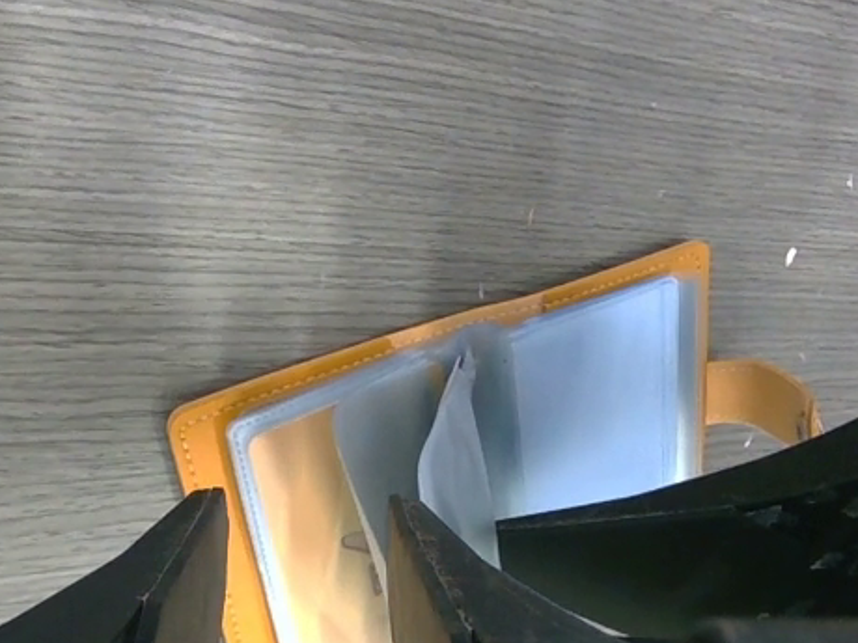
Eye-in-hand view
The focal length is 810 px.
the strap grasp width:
0.7 inches
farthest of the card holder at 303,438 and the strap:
the strap
